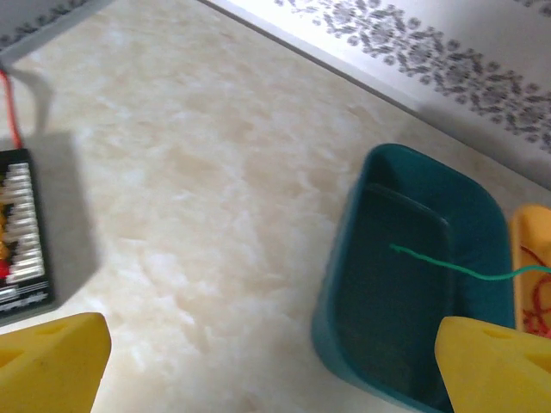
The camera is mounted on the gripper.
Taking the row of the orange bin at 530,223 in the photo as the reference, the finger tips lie below it.
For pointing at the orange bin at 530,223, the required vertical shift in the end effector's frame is down.
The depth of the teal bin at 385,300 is 33 centimeters.
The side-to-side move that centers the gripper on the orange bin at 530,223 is 30 centimeters right.
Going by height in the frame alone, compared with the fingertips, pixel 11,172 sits higher.
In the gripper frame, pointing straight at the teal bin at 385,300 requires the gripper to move down.
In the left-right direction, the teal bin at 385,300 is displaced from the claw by 11 centimeters right.
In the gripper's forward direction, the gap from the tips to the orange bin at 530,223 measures 28 centimeters.
